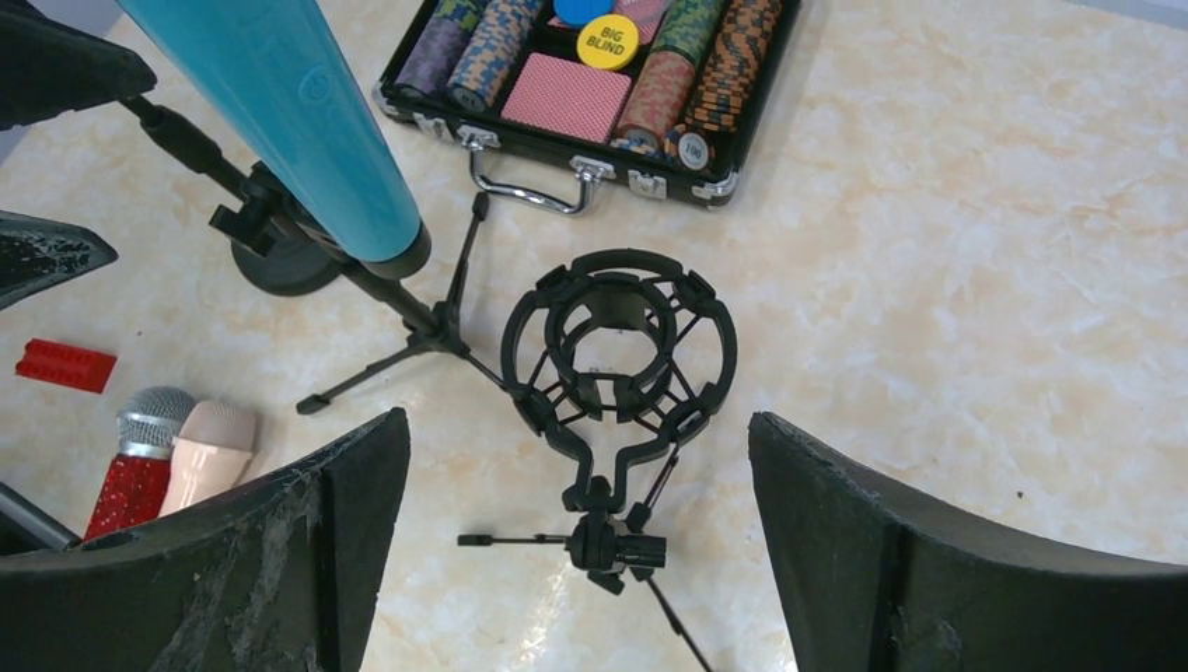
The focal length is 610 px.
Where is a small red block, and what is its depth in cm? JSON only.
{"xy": [63, 364], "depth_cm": 46.9}
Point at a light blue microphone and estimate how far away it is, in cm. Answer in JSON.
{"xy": [254, 48], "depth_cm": 12.2}
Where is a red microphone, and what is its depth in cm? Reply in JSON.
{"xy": [154, 413], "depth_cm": 41.6}
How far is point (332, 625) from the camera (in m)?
0.103
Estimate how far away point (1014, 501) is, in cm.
37.2
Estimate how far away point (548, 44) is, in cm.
49.8
